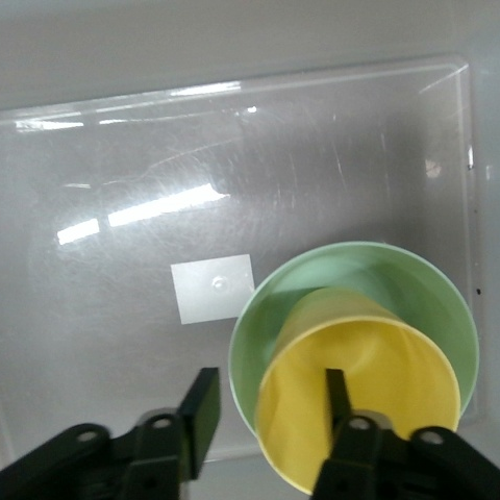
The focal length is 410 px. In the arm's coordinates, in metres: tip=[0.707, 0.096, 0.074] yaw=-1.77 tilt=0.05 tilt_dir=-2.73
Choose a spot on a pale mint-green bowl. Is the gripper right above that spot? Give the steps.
Pale mint-green bowl: at (391, 275)
Where the gripper would land: (270, 407)
Gap right in the picture: about 0.067 m
Gap up in the picture: about 0.040 m
Picture right, in the arm's axes = (cos(yaw), sin(yaw)) = (cos(-1.77), sin(-1.77)) = (-0.198, -0.980)
Picture up, in the arm's axes = (-sin(yaw), cos(yaw)) = (0.980, -0.198)
Move = gap right * picture right + gap up * picture up = 0.067 * (-0.198, -0.980) + 0.040 * (0.980, -0.198) = (0.026, -0.074) m
Target = tip + move = (0.707, 0.096) + (0.026, -0.074) = (0.733, 0.022) m
Distance to move = sqrt(0.026^2 + (-0.074)^2) = 0.078 m
Lined up (within 0.02 m)? 0.078 >= 0.02, so no
